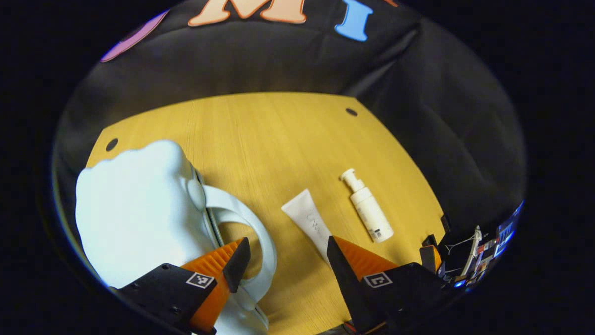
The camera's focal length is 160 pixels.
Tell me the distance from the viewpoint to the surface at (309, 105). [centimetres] 53.3 centimetres or so.
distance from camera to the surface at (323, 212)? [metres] Estimated at 0.282 metres.
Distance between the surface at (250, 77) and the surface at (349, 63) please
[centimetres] Just about 39.5 centimetres.
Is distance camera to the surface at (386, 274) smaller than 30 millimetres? nope
